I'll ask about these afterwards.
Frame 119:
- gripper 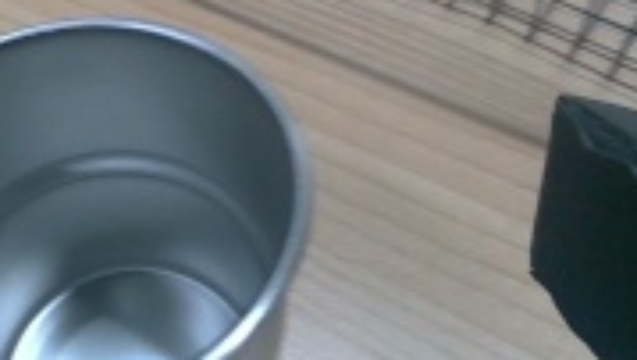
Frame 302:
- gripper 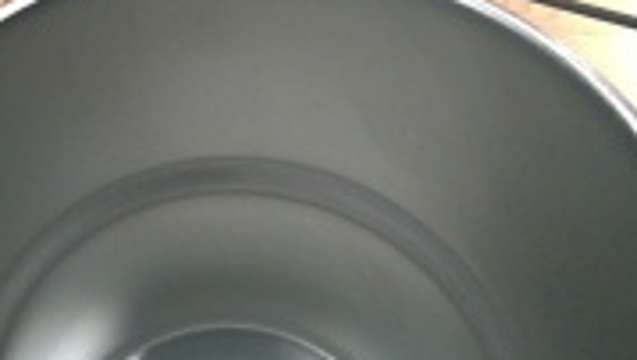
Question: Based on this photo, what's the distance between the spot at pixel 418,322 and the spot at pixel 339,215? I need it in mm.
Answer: The distance of the spot at pixel 418,322 from the spot at pixel 339,215 is about 17 mm.

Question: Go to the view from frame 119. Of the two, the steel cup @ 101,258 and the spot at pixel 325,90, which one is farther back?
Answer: Of the two, the steel cup @ 101,258 and the spot at pixel 325,90, the farther is the spot at pixel 325,90.

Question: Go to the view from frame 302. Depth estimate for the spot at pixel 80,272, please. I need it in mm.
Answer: The depth of the spot at pixel 80,272 is 101 mm.

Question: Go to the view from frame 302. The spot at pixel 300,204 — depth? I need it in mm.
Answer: The spot at pixel 300,204 sits 110 mm from the camera.

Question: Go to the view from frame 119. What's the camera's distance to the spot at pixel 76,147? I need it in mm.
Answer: The distance between the camera and the spot at pixel 76,147 comes out to 166 mm.

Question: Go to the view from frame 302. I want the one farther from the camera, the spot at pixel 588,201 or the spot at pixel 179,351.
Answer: As for the spot at pixel 588,201 and the spot at pixel 179,351, the farther away is the spot at pixel 179,351.

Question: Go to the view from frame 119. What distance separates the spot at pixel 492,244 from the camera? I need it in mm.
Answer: From where the picture was taken, the spot at pixel 492,244 is about 219 mm away.

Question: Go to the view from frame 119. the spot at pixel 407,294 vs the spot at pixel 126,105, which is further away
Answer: Between the spot at pixel 407,294 and the spot at pixel 126,105, the more distant from the lens is the spot at pixel 407,294.

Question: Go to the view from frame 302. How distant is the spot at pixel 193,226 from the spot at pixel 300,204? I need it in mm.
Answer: In the real scene, the spot at pixel 300,204 and the spot at pixel 193,226 are separated by 15 mm, point to point.

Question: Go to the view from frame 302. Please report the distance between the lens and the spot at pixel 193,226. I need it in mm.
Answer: The camera is separated from the spot at pixel 193,226 by 110 mm.

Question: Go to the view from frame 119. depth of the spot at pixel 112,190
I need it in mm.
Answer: The depth of the spot at pixel 112,190 is 176 mm.

